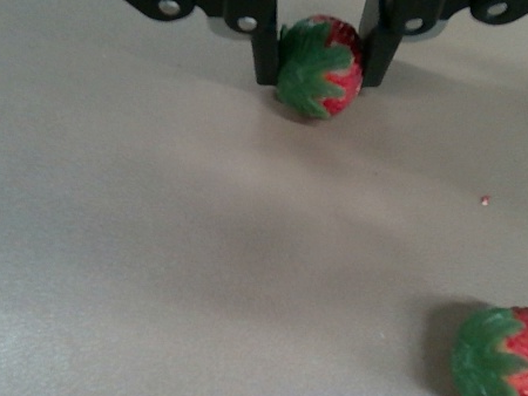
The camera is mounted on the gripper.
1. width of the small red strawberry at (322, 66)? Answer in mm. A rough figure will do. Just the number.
27
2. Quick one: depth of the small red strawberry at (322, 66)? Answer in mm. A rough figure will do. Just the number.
142
